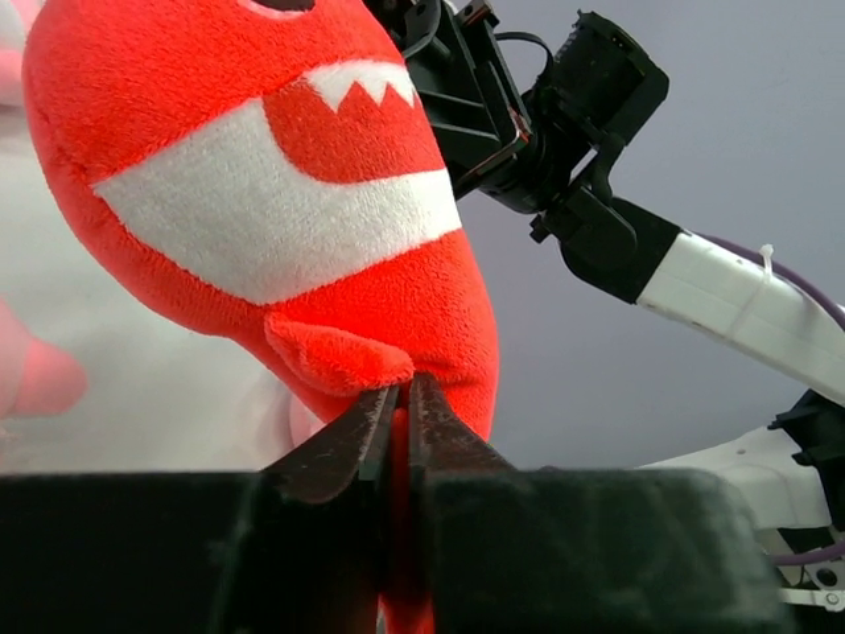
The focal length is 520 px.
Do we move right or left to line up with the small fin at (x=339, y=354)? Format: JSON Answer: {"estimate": "left"}
